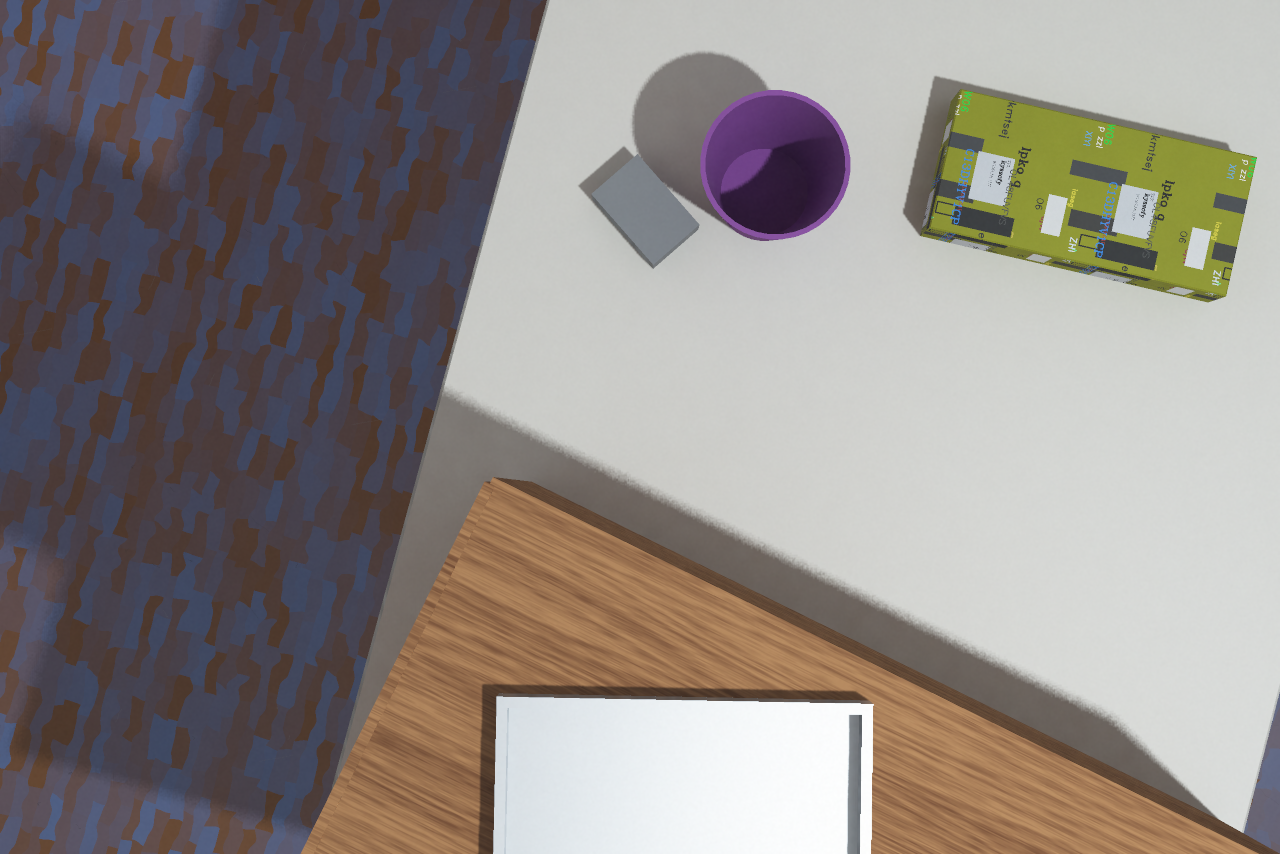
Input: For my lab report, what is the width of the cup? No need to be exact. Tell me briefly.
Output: The cup: about 3 in.
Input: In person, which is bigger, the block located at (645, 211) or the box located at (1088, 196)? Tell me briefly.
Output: I think the box.
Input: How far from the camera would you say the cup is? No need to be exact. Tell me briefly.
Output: It's about 47 in away.
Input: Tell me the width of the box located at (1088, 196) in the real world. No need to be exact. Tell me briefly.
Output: Approximately 4 in.
